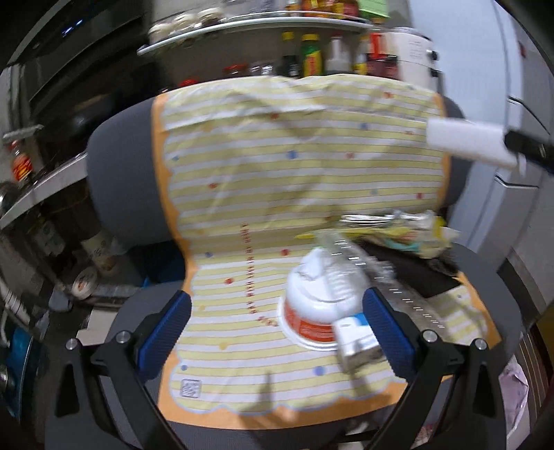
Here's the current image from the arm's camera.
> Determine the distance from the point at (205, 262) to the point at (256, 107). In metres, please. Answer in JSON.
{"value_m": 0.320}
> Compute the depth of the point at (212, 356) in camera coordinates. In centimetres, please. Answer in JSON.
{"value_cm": 27.3}
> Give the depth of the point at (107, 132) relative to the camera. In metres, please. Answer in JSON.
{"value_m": 0.276}
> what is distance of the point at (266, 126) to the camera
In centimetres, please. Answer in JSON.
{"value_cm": 31.1}
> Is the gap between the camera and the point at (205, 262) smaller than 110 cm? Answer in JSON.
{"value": true}
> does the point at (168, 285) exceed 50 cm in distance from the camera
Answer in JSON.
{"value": false}
